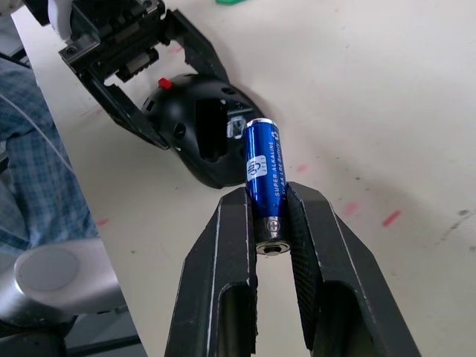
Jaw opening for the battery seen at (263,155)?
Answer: 1.3cm
